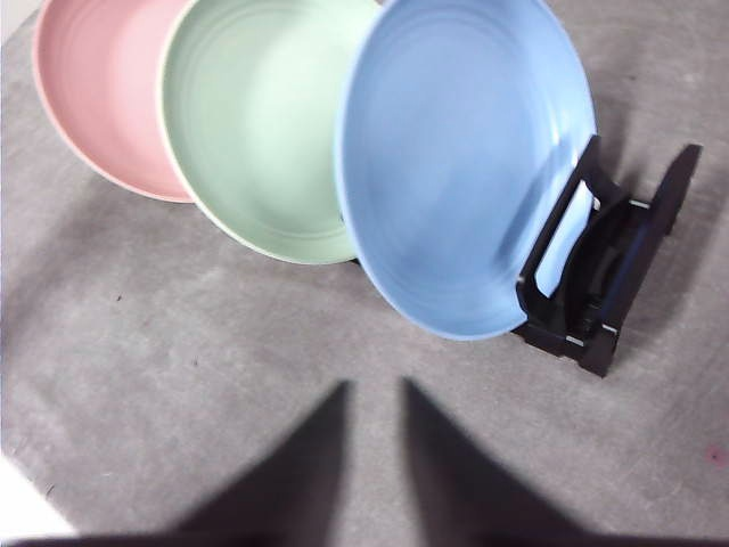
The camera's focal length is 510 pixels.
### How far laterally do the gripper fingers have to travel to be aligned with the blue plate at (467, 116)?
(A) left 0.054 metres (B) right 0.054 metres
(B) right 0.054 metres

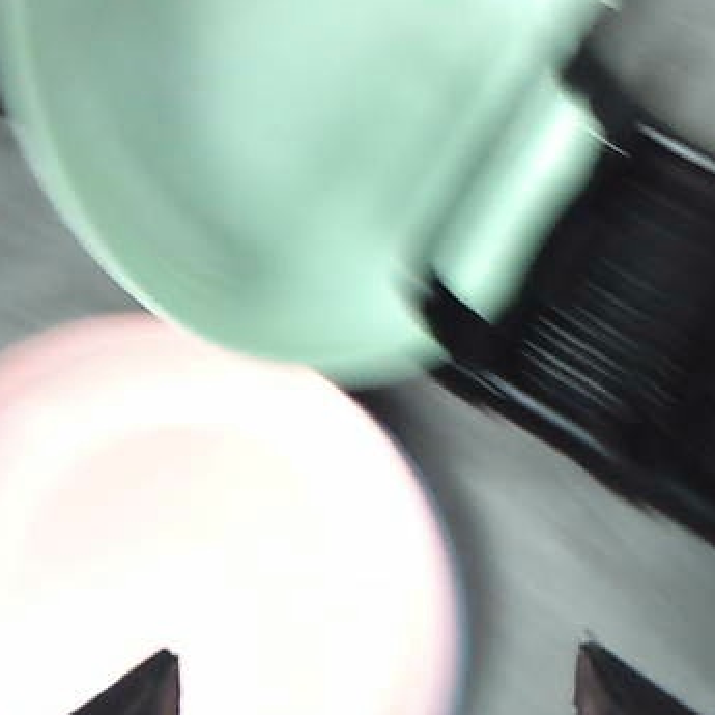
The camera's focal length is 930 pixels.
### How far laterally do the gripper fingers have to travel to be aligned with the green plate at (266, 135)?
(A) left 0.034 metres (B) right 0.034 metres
(A) left 0.034 metres

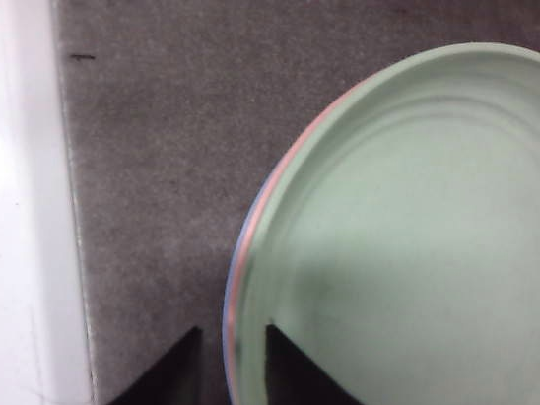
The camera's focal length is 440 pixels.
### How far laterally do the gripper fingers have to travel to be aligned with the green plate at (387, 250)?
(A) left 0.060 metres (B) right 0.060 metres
(B) right 0.060 metres

